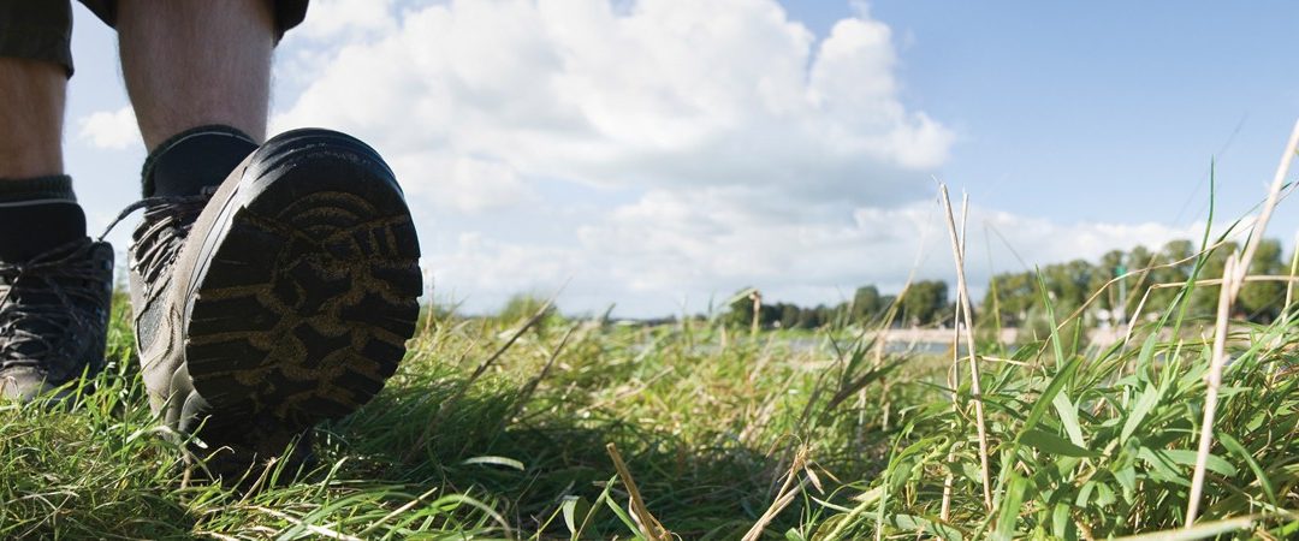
> How far away does the hiking boot seen at [277, 293] sit from the point where this was shot (centimeters)? Just the number.
73.0
